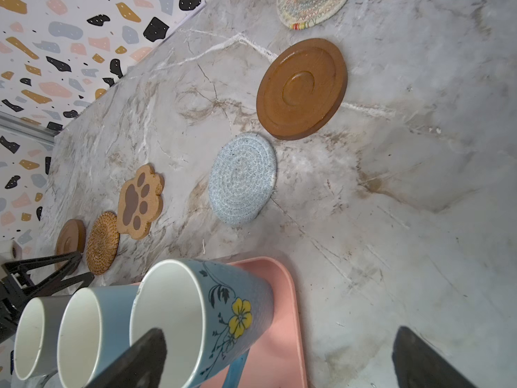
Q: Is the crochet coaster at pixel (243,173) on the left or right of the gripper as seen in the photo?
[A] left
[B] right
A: [A] left
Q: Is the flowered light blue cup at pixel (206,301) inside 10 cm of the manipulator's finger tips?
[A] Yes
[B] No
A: [A] Yes
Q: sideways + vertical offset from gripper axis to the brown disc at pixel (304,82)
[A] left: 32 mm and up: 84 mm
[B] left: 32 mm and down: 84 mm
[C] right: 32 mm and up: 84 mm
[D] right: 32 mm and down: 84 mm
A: [C] right: 32 mm and up: 84 mm
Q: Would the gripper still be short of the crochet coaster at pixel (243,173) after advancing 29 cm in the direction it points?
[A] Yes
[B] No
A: [B] No
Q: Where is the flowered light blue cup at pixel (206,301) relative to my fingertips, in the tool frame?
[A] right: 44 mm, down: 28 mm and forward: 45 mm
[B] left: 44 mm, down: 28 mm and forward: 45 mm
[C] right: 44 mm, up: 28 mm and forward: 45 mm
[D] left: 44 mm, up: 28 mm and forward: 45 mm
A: [B] left: 44 mm, down: 28 mm and forward: 45 mm
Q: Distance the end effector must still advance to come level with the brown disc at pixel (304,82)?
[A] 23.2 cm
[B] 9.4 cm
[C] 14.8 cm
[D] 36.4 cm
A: [A] 23.2 cm
